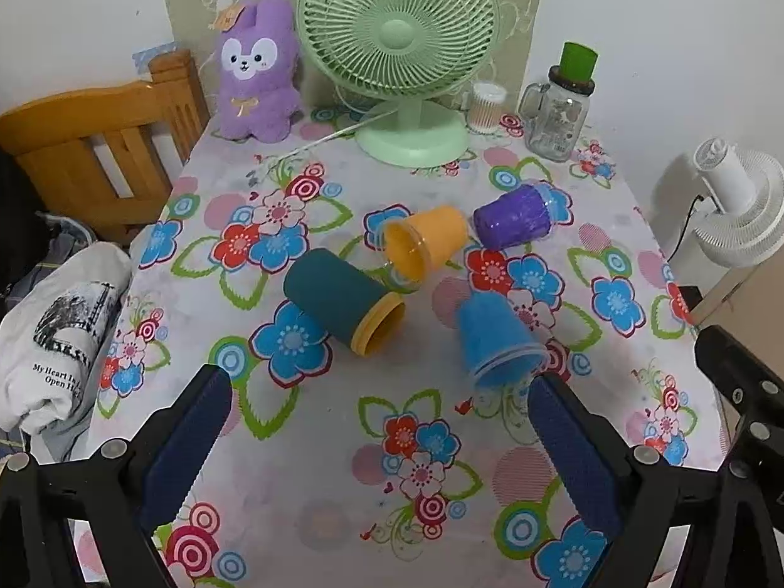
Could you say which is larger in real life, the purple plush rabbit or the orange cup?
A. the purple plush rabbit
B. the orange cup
A
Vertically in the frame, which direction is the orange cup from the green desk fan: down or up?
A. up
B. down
B
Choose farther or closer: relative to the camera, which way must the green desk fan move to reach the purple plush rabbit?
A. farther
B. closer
A
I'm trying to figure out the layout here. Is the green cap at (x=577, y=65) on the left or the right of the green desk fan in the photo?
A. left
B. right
B
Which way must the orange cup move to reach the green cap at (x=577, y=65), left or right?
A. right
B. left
A
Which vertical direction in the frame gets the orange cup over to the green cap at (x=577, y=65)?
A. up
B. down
A
